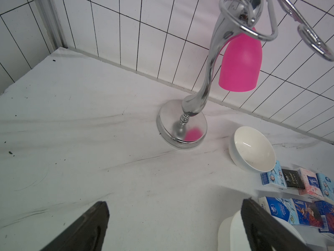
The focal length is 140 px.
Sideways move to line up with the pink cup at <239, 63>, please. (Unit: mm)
Right 134 millimetres

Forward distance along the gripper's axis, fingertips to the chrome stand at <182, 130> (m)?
0.265 metres

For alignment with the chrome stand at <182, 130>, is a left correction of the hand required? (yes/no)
No

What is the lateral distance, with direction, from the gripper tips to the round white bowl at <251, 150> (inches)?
Right 9.2 inches

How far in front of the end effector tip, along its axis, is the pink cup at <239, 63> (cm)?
22.8 centimetres

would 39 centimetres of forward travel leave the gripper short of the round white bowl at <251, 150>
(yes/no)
No

